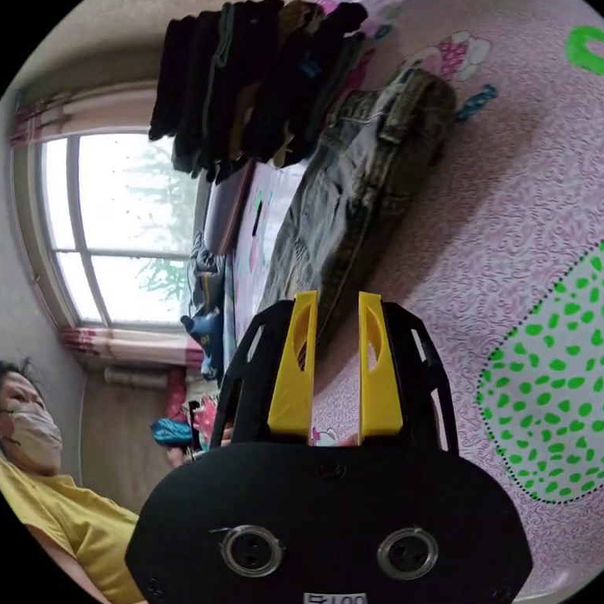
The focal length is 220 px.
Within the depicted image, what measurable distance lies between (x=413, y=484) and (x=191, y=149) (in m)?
0.429

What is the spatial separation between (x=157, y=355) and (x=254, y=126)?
291.2 cm

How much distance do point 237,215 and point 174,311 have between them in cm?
198.7

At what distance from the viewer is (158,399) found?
271.5 cm

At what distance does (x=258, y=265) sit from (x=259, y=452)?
2.546 feet

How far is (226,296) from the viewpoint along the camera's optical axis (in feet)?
4.549

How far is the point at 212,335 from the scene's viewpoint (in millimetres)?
1408

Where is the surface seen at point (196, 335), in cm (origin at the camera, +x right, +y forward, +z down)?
(-71.7, 139.3, 22.6)

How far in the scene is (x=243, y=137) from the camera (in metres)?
0.276

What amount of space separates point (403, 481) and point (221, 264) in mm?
1648

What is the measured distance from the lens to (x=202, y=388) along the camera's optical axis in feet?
8.289

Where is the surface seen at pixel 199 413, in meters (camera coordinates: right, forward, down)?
(-0.888, 1.630, 0.927)

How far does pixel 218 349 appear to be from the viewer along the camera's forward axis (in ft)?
4.630

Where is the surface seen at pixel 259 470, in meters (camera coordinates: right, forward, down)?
(-0.012, 0.045, 0.041)

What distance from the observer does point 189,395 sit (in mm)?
2466

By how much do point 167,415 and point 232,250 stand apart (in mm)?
2334

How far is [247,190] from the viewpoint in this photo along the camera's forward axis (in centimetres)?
118.4

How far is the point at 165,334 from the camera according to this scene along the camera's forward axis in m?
2.481
